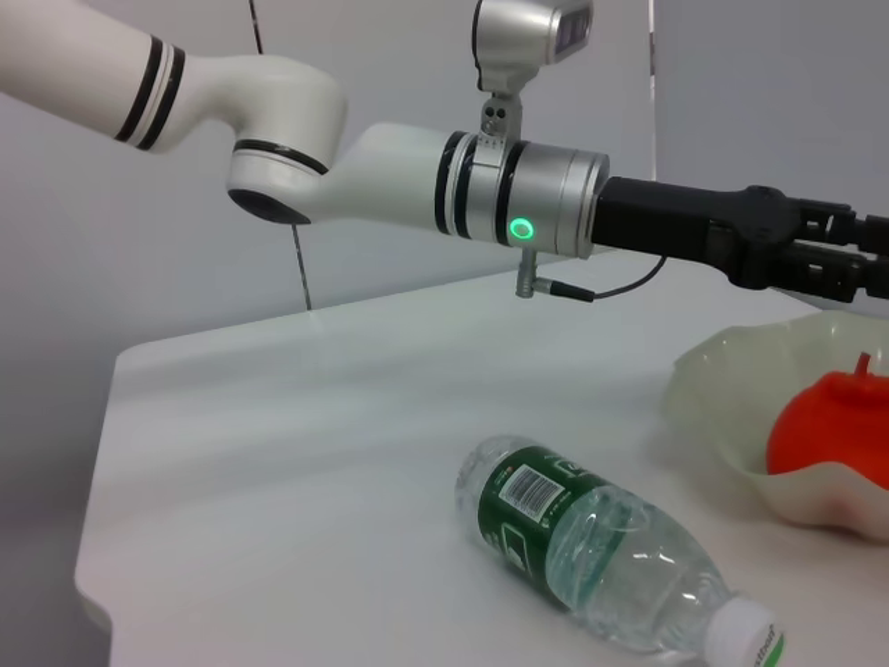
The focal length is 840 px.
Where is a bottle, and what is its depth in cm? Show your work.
Position in the image: (600, 549)
Endpoints: (577, 616), (661, 511)
Size in pixels = sqrt((661 - 577)^2 + (616 - 511)^2) = 134 px
Real size ≈ 6.1 cm
Distance = focal length * real size / size in pixels = 840 * 6.1 / 134 = 38.2 cm
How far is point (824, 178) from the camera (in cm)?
70.8
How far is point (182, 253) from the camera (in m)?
0.82
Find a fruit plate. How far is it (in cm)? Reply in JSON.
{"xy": [732, 385], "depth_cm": 55.0}
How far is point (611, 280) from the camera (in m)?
0.87
